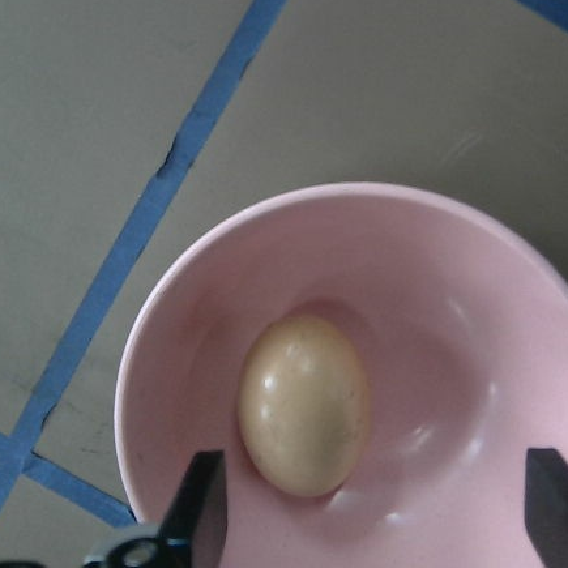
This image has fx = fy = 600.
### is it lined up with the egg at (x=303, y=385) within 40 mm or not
Yes.

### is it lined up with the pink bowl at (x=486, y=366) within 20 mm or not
No.

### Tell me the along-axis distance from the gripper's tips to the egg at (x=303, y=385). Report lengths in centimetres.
2.7 cm.

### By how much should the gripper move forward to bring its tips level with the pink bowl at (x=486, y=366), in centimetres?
4.0 cm.

